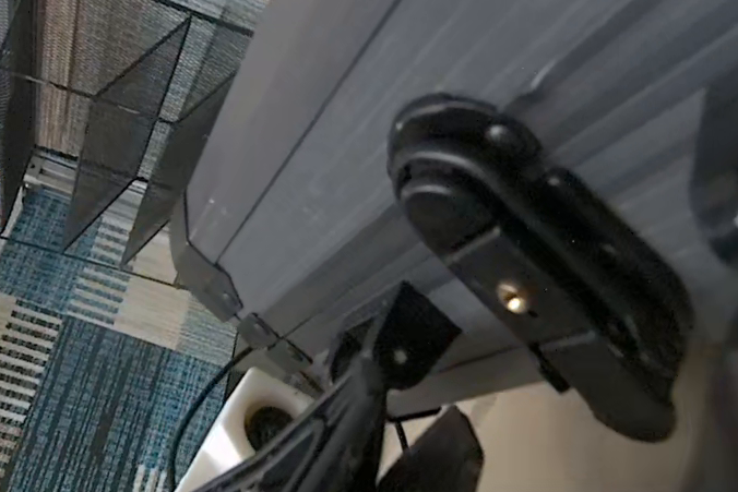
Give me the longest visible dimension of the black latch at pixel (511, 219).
6.0 centimetres.

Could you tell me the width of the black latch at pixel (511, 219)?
2.3 centimetres.

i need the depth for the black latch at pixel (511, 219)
10.6 centimetres.

